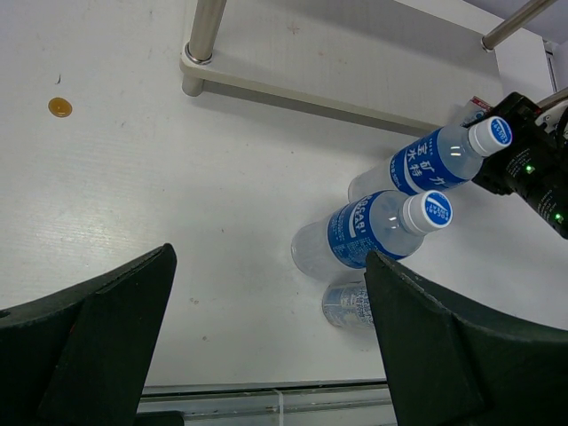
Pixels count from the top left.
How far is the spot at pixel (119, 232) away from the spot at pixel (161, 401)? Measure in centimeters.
approx. 17.7 cm
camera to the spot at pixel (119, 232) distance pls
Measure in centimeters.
approx. 36.5 cm
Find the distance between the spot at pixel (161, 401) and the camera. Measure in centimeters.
approx. 34.2 cm
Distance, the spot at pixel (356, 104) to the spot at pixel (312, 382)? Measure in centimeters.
approx. 34.3 cm
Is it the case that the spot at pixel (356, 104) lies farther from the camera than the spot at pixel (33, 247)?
yes
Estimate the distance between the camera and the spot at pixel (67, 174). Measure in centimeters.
approx. 36.1 cm
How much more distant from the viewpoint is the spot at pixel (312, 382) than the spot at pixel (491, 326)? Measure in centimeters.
approx. 33.4 cm
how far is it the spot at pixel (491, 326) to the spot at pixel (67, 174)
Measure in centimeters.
approx. 40.1 cm
